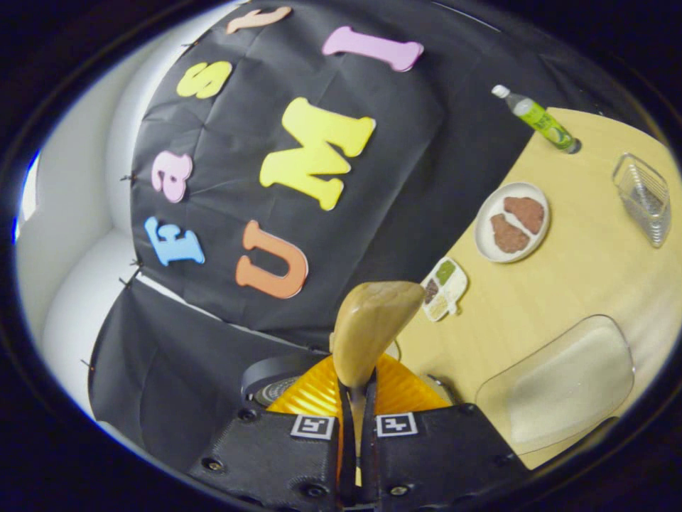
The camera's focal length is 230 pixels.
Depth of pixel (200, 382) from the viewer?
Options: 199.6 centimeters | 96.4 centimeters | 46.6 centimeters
96.4 centimeters
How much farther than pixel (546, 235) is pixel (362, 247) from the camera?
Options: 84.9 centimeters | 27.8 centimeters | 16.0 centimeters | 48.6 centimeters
48.6 centimeters
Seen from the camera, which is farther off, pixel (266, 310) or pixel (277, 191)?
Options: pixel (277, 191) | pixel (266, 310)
pixel (266, 310)
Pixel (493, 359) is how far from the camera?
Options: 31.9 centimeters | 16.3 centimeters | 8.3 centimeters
31.9 centimeters
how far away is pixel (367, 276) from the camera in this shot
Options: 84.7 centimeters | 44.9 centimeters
84.7 centimeters
